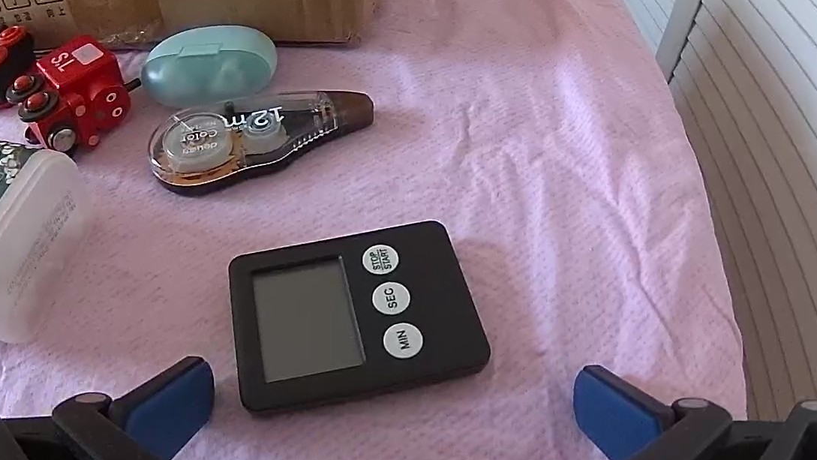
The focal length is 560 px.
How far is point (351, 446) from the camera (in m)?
0.14
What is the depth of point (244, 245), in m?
0.18
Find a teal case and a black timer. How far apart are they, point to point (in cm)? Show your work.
Teal case: at (216, 63), depth ~ 20.9 cm
Black timer: at (366, 314), depth ~ 15.6 cm
Difference across the image ~ 11.1 cm
Depth difference = 20.9 - 15.6 = 5.3 cm
Straight-line distance = sqrt(difference across the image**2 + depth difference**2) = sqrt(11.1**2 + 5.3**2) = 12.3 cm
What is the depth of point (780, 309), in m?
0.37
